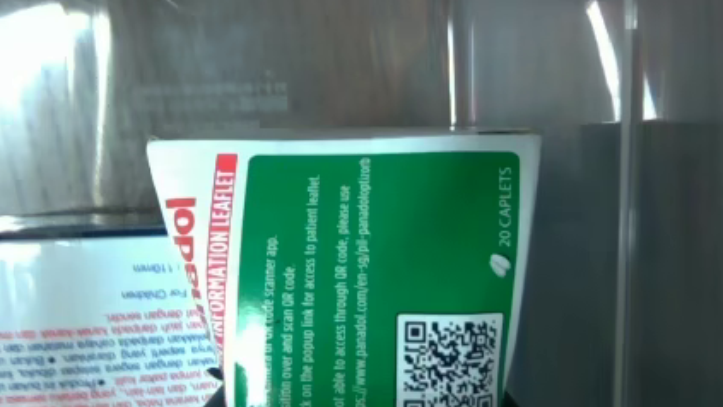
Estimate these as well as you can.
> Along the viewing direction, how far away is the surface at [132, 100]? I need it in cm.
around 12.8 centimeters
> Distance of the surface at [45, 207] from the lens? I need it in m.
around 0.128 meters
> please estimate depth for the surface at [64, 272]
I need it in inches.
around 4.0 inches
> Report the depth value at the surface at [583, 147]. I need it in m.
around 0.143 meters
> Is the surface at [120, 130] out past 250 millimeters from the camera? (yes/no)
no
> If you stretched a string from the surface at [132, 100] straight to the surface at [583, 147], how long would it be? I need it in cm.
around 11.1 centimeters
